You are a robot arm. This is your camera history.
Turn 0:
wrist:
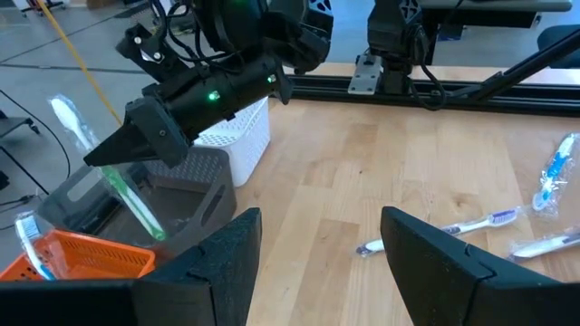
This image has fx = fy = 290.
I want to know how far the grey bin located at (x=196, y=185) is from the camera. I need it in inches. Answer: 17.0
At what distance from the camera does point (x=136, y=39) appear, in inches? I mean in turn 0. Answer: 9.7
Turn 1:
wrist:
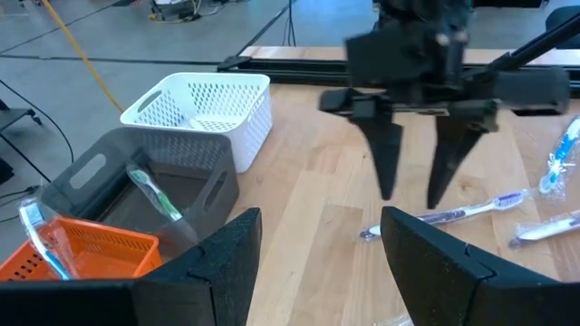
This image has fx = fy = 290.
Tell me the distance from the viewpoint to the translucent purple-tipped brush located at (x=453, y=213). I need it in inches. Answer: 13.0
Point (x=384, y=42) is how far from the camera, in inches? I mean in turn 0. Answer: 18.8
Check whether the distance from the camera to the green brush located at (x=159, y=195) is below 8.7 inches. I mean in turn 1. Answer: Nope.
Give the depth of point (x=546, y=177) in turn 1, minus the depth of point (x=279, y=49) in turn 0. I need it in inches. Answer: 2.2
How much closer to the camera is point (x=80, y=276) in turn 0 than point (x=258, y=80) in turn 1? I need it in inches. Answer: 4.7
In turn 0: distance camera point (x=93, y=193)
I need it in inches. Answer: 15.4
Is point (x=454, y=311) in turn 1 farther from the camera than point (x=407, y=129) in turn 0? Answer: Nope.
